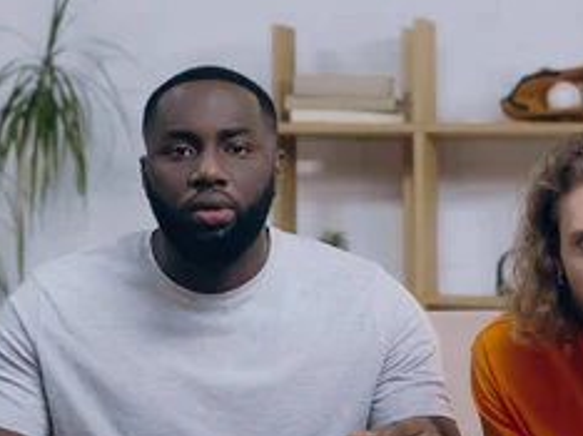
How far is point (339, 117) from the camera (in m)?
4.512
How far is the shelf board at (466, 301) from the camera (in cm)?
452.7
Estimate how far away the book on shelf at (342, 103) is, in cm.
451.6
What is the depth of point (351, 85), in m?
4.508
